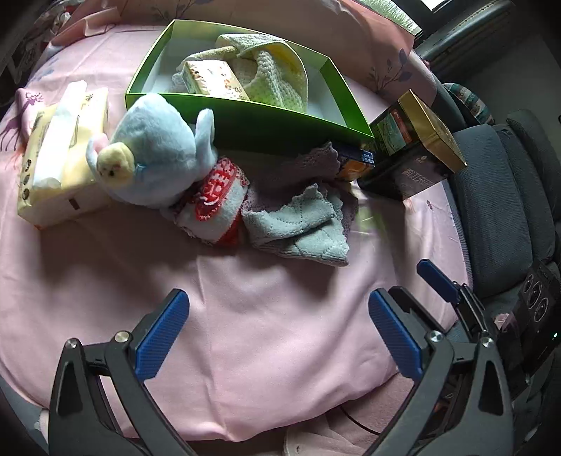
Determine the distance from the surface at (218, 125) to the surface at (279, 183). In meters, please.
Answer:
Roughly 0.083 meters in a straight line.
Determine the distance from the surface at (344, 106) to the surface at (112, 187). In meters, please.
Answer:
Roughly 0.300 meters in a straight line.
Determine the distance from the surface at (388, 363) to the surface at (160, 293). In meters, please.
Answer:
Roughly 0.278 meters in a straight line.
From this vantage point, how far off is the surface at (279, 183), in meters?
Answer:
Around 0.212 meters.
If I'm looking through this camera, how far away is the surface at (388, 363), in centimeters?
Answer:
That's 21.8 centimeters.
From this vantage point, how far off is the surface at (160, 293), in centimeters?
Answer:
Roughly 14.2 centimeters.
